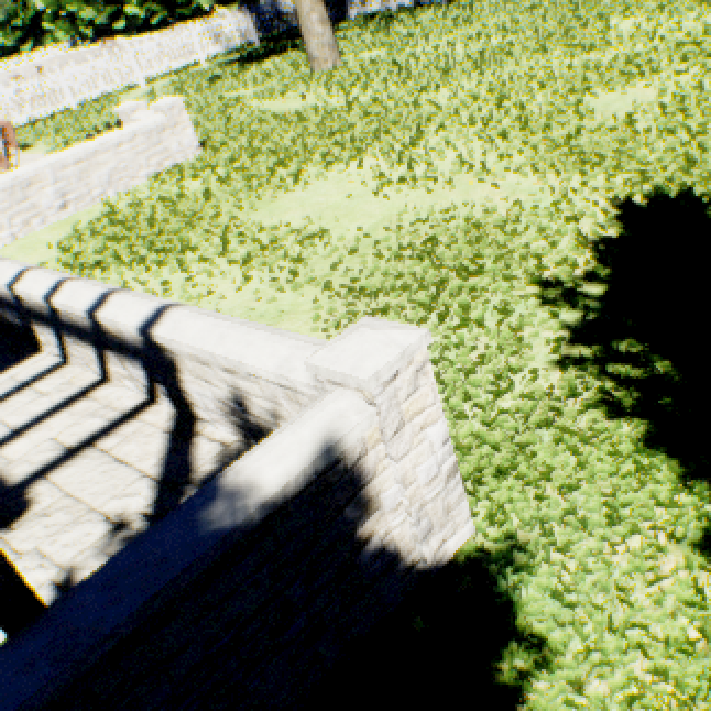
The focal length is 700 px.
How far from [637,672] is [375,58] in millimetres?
17621

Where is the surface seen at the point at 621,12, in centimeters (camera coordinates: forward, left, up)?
(1523, -584, 741)

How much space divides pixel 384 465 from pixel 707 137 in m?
7.61

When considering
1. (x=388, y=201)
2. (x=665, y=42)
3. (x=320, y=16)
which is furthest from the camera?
(x=320, y=16)

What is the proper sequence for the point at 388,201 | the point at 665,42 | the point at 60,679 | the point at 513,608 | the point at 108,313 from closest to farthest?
the point at 60,679
the point at 513,608
the point at 108,313
the point at 388,201
the point at 665,42

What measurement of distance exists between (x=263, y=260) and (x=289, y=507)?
5.64 m

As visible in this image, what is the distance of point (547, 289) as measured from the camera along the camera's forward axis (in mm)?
6674

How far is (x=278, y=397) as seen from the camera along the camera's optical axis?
4.08m

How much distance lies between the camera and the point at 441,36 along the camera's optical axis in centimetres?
1890

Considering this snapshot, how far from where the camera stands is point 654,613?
3604 millimetres

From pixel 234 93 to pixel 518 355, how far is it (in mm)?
16053

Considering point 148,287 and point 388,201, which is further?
point 388,201

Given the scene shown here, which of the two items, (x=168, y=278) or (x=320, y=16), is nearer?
(x=168, y=278)

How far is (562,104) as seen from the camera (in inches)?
427

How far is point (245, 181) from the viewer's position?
11.1 metres

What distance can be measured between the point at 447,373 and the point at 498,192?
12.5 feet

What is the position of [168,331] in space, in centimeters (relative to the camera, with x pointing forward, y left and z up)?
(472, 118, 14)

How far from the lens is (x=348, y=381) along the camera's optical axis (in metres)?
3.27

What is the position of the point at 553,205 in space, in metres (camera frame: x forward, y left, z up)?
(8.19, -2.36, 1.74)

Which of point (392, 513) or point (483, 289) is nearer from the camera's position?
point (392, 513)

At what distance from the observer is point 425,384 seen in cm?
348

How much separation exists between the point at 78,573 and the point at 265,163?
28.8 feet

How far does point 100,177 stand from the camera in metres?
12.5
